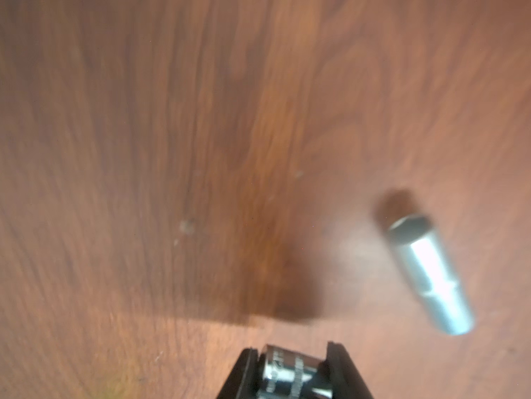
What's the span of the long socket along its longest direction? No need to be exact.
I'd put the long socket at 5 centimeters.

Estimate the true distance between the long socket at pixel (430, 272) and the desktop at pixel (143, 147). No need to be exact.
Close to 11 centimeters.

How far is the long socket from where the picture was taken? No need to be exact.
It's about 8 centimeters away.

